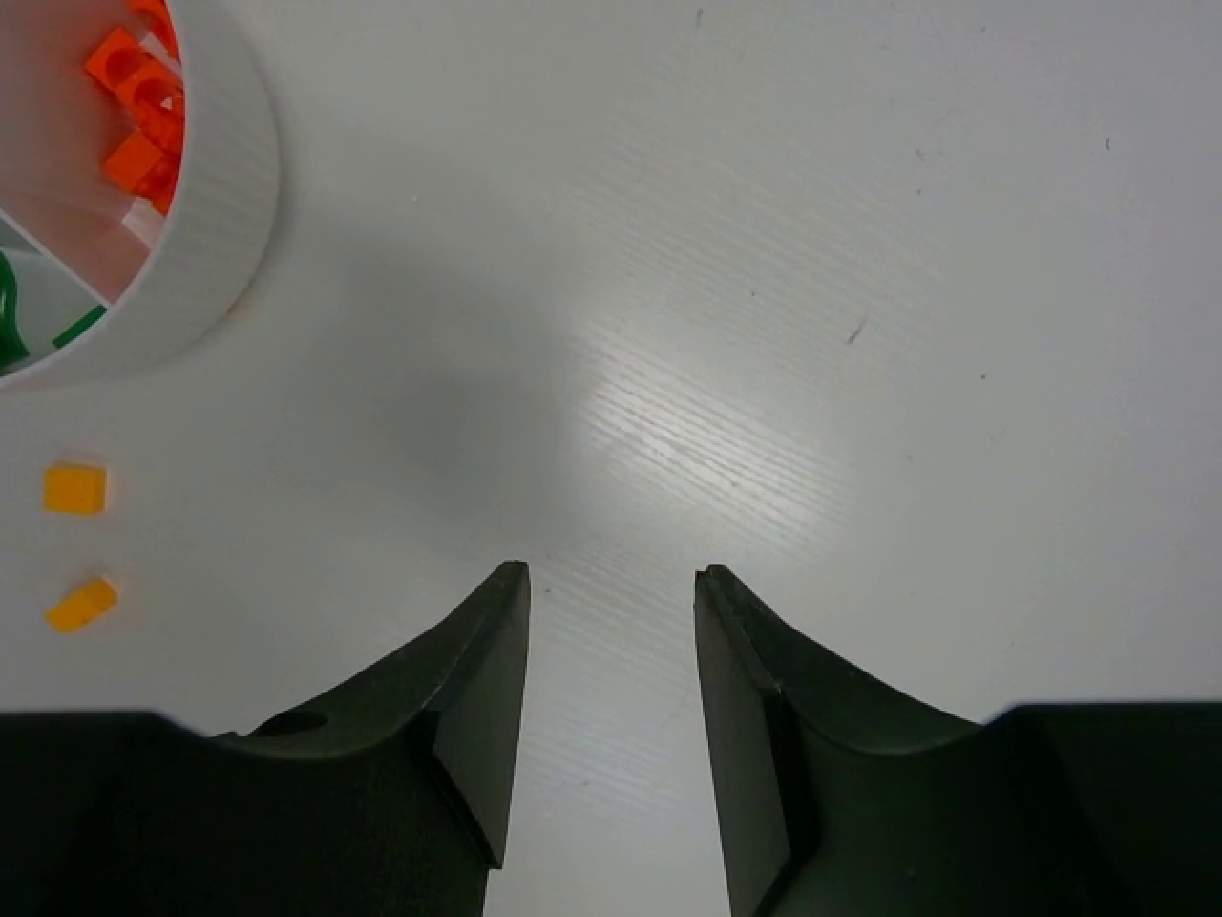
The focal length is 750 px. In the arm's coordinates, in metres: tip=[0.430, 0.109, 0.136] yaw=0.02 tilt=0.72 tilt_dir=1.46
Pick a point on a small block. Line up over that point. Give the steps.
Small block: at (73, 488)
Where the gripper would land: (571, 467)
Gap right in the image ≈ -0.181 m
Gap up in the image ≈ -0.001 m
Image right, in the arm's axes = (cos(yaw), sin(yaw)) = (cos(0.02), sin(0.02)) = (1.000, 0.020)
Image up, in the arm's axes = (-sin(yaw), cos(yaw)) = (-0.020, 1.000)
Move = gap right * image right + gap up * image up = -0.181 * (1.000, 0.020) + (-0.001) * (-0.020, 1.000) = (-0.181, -0.005) m
Goal = tip + move = (0.430, 0.109) + (-0.181, -0.005) = (0.249, 0.104) m
Length of the move = sqrt((-0.181)^2 + (-0.005)^2) = 0.181 m
Already lined up (within 0.02 m)? 0.181 >= 0.02, so no
